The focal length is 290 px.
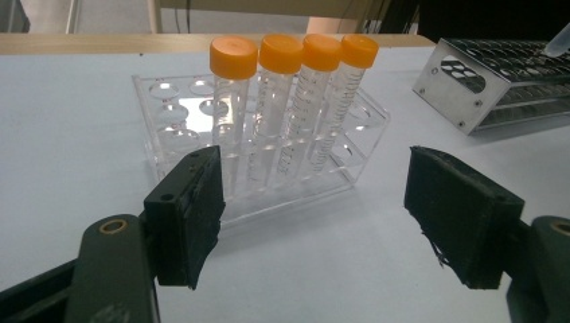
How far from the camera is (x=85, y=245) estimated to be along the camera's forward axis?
0.199ft

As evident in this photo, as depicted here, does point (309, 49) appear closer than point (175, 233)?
No

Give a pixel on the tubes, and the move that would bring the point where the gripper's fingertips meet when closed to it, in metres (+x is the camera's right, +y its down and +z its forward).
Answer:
(296, 54), offset (-0.005, -0.056, 0.022)

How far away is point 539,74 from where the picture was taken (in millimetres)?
327

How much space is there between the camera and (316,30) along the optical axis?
86.29 inches

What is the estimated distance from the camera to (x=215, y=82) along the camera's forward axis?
0.433ft

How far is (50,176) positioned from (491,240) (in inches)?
9.82

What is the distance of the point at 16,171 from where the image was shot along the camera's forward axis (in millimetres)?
199

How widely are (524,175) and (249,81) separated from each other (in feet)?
1.082

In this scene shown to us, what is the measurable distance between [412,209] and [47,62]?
0.363 m

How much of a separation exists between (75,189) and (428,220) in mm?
216

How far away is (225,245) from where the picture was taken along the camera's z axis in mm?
189

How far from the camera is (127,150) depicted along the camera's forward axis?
0.231 metres

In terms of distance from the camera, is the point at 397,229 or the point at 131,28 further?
the point at 131,28

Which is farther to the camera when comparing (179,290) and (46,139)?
(46,139)

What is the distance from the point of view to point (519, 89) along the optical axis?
1.049 feet

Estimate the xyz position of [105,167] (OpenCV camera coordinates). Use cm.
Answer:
(-13.2, 0.5, 21.5)

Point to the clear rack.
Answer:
(161, 94)

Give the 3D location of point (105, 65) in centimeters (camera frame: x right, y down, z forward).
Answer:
(-19.0, -10.2, 30.9)
